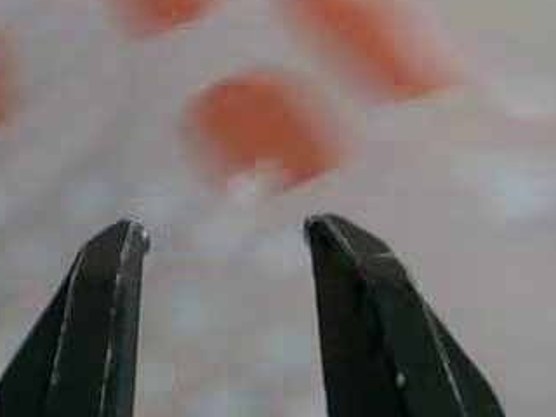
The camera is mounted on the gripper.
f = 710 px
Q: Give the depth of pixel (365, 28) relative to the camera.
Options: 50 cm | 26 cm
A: 26 cm
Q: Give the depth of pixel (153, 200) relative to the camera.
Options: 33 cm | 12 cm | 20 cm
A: 20 cm
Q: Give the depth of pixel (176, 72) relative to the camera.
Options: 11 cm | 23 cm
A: 23 cm
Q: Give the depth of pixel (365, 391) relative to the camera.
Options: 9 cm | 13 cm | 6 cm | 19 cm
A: 9 cm
